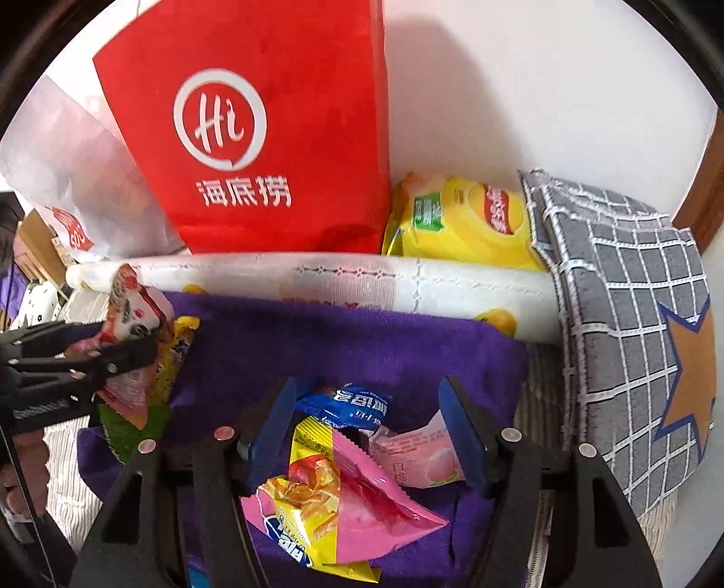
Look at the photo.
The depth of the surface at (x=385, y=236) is 23.2 cm.
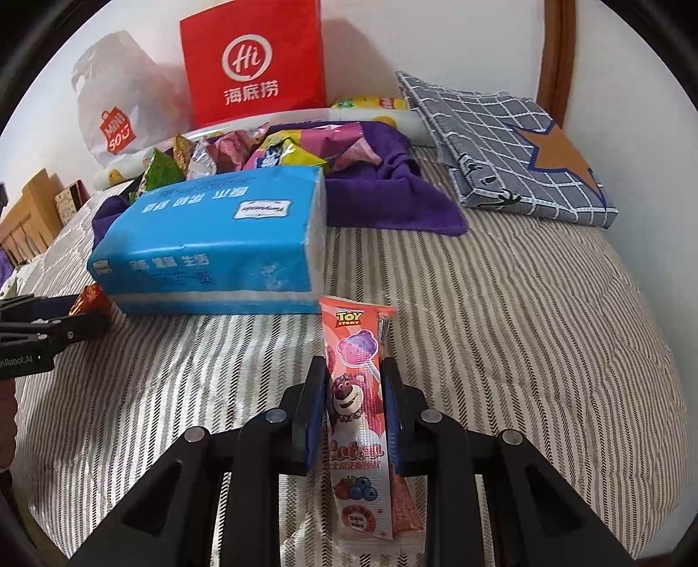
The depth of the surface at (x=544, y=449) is 9.6 cm.
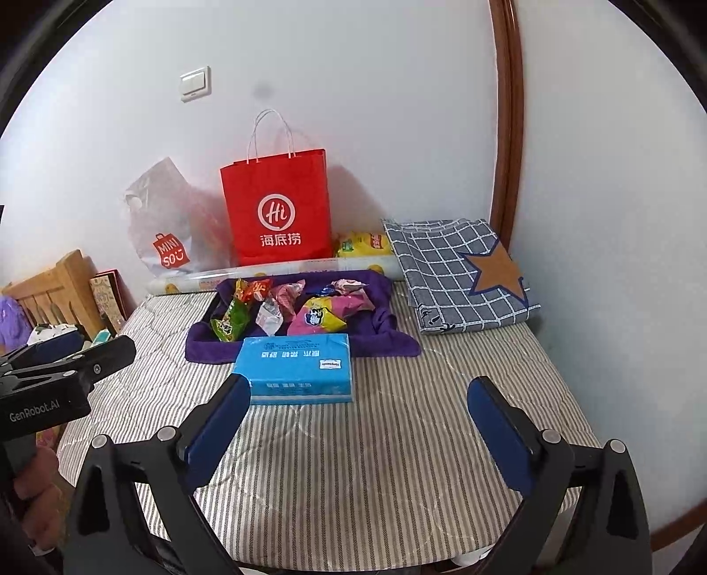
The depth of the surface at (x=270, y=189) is 51.3 cm.
